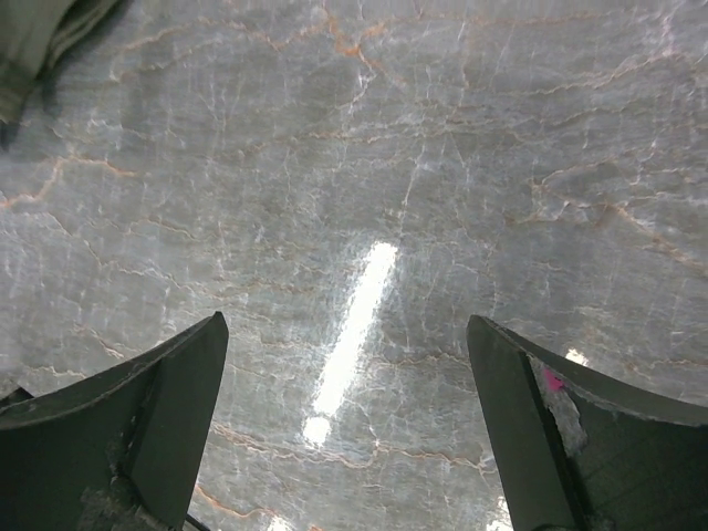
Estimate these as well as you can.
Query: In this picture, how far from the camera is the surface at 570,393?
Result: 8.2 centimeters
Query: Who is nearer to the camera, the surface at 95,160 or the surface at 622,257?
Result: the surface at 622,257
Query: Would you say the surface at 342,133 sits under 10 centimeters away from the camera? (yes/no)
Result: no
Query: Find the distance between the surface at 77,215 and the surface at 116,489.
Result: 29.2 centimeters
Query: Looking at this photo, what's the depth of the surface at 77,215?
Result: 31.3 centimeters
